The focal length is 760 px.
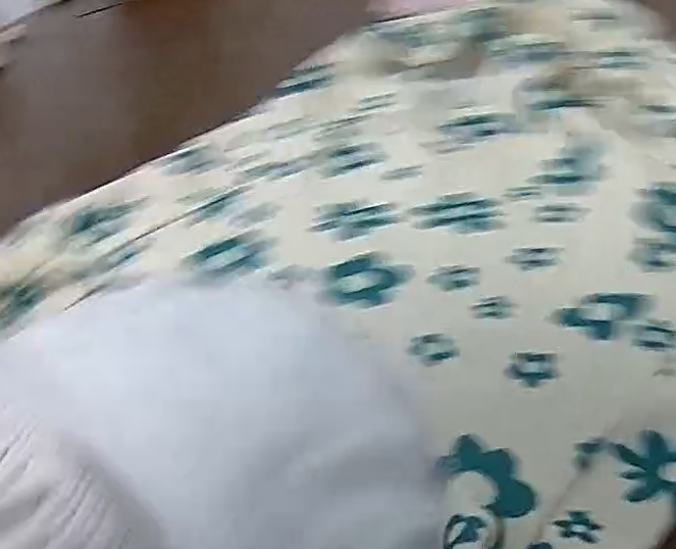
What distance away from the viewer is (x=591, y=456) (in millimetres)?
171

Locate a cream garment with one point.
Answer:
[519,219]

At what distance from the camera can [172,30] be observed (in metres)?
0.687

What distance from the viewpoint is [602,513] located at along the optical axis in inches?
6.32

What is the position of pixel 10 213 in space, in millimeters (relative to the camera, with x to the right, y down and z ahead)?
(-197, -43, 429)

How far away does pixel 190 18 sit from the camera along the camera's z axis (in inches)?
27.90

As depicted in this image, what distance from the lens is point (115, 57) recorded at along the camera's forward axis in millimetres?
658

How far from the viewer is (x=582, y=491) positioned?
164mm

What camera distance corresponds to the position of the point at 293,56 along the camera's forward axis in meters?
0.533

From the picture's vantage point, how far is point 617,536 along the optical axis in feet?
0.514
